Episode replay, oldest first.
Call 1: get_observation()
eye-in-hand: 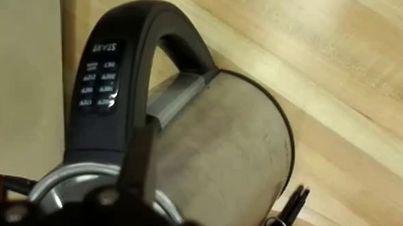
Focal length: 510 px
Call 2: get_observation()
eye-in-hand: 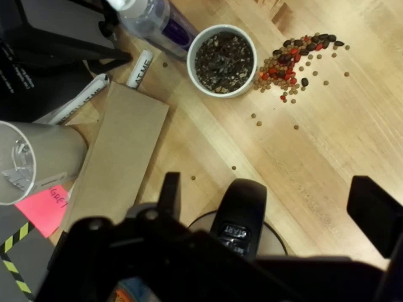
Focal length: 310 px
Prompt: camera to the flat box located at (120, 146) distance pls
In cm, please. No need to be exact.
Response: around 42 centimetres

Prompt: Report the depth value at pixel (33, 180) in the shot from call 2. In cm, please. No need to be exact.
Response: around 35 centimetres

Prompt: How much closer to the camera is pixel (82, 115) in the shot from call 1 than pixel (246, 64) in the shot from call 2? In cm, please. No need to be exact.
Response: 7 centimetres

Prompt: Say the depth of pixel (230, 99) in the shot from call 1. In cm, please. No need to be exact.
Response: around 41 centimetres

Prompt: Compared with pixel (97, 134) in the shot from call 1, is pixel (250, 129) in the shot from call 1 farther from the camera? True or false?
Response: true

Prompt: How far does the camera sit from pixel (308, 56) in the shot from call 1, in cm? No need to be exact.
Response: around 45 centimetres

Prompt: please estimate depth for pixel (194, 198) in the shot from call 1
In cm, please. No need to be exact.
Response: around 30 centimetres

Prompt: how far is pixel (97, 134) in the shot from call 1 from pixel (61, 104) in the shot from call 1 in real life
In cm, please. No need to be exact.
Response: around 24 centimetres

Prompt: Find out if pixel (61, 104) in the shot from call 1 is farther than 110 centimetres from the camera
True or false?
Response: false

